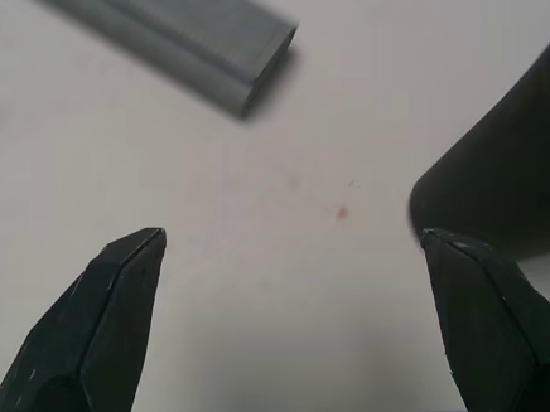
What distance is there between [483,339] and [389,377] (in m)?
0.141

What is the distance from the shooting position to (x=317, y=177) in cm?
25.6

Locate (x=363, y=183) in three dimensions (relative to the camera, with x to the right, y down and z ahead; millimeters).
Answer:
(46, -12, 262)

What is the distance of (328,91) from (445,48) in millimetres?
91

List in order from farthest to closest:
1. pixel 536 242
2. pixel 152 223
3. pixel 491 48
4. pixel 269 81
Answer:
pixel 491 48 > pixel 269 81 > pixel 152 223 > pixel 536 242

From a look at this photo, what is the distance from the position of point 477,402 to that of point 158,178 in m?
0.175

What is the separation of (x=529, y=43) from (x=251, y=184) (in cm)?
22.3

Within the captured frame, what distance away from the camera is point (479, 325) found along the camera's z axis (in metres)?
0.097

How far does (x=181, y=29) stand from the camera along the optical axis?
0.771ft

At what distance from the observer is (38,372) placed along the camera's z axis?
0.072m

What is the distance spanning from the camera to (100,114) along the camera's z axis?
0.784 feet

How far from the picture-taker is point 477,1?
0.339 metres

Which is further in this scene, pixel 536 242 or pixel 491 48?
pixel 491 48

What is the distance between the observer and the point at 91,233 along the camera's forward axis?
0.216 meters

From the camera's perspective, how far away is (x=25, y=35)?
24.5 cm

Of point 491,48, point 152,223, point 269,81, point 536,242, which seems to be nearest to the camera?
point 536,242

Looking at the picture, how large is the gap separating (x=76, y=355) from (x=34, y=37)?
223mm

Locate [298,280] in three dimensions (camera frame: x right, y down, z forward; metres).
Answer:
(0.011, 0.034, 0.233)

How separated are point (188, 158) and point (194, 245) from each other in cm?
4.5

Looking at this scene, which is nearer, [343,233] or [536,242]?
[536,242]

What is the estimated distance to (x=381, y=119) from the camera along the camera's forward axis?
0.922 feet

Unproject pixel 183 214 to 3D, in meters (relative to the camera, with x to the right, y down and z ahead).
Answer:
(-0.042, 0.004, 0.230)

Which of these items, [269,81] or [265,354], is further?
[269,81]
